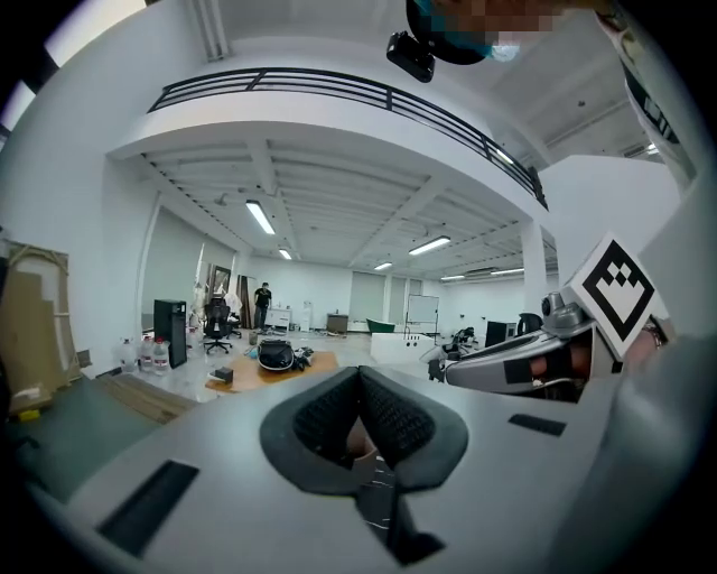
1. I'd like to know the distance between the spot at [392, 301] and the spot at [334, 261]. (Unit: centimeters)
232.3
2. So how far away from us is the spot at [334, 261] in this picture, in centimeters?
539.5
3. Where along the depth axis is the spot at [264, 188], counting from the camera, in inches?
77.3
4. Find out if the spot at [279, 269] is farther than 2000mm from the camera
yes
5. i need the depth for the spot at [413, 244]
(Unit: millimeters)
4173
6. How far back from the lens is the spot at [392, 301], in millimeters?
5563
